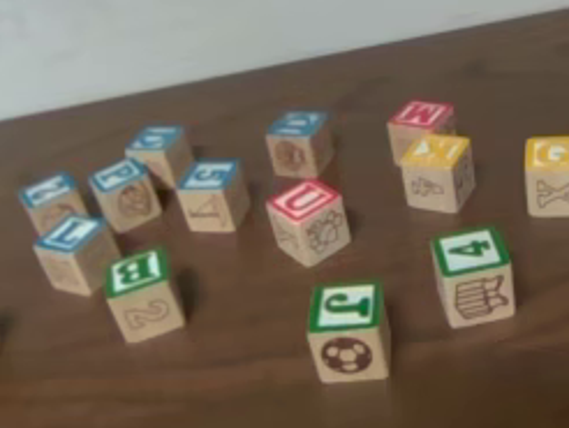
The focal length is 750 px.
### If the blue-lettered cube at (x=123, y=188) is tapped gently on its left side as the camera sees it, so it shifts a bit, are the yellow-faced cube at (x=436, y=165) and the blue-lettered cube at (x=123, y=188) further apart or closer together afterwards?
Options: further apart | closer together
closer together

### Which side of the yellow-faced cube at (x=436, y=165), left or right in the camera view, faces away from the blue-lettered cube at (x=123, y=188)?
Options: left | right
right

